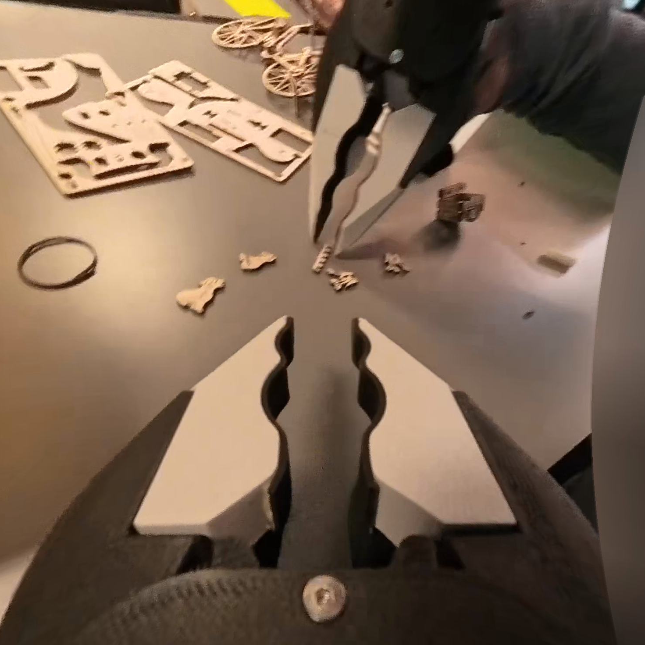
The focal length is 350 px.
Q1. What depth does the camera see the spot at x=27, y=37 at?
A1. Depth: 344 mm.

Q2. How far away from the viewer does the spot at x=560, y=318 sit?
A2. About 294 mm from the camera.

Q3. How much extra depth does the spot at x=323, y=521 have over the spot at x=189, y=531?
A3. About 99 mm further away.

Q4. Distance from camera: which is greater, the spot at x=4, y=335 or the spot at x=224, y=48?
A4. The spot at x=224, y=48.

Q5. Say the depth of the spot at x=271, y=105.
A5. I'd estimate 385 mm.

